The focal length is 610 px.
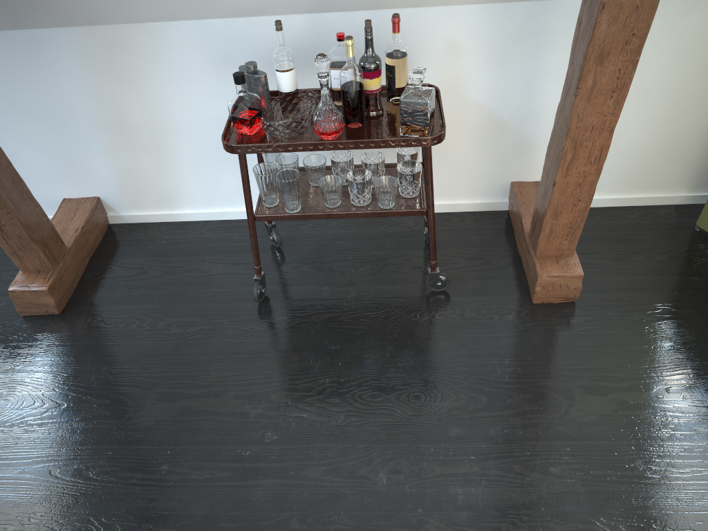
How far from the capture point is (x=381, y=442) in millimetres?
2008

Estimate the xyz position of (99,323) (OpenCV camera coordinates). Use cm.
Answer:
(-103, 24, 250)

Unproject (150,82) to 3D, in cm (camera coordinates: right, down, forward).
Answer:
(-83, -75, 251)

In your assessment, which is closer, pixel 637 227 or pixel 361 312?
pixel 361 312

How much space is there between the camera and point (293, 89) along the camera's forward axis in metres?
2.19

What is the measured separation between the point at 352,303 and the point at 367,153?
1.97 ft

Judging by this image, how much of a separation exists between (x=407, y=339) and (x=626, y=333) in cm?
81

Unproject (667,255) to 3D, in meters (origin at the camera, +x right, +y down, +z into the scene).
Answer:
(1.32, -0.04, 2.58)

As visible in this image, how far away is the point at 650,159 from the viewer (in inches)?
106

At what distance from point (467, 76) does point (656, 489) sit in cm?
162

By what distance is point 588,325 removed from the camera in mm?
2322

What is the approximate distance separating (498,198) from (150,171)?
1608mm

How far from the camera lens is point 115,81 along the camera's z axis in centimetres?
251

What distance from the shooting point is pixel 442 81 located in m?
2.47

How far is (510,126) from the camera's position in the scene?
2595mm

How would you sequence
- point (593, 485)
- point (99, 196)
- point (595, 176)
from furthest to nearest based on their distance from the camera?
point (99, 196), point (595, 176), point (593, 485)

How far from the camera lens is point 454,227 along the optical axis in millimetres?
2809

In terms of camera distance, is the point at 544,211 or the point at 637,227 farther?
the point at 637,227

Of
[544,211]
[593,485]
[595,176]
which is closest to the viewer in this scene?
[593,485]

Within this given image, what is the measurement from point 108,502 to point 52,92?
5.47 feet

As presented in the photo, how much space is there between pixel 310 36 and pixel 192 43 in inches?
18.3

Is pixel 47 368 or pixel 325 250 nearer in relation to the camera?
pixel 47 368

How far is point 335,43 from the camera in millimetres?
2375
